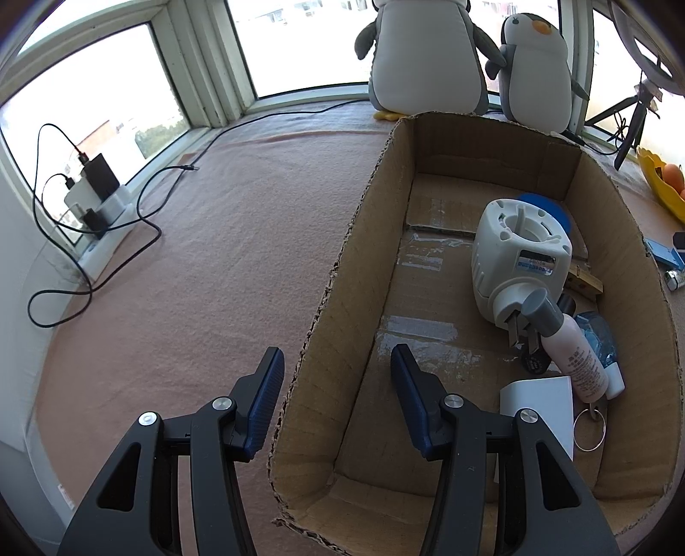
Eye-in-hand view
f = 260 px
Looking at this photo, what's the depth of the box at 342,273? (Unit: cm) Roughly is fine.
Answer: 10 cm or so.
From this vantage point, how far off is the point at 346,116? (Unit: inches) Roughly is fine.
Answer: Maybe 14 in.
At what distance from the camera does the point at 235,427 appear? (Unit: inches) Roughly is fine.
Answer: Roughly 3 in.
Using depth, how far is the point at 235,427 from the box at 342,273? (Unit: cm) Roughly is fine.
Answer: Around 7 cm, point to point.
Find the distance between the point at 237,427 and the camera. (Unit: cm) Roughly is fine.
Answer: The camera is 7 cm from the point at 237,427.
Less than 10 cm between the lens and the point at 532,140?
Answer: no
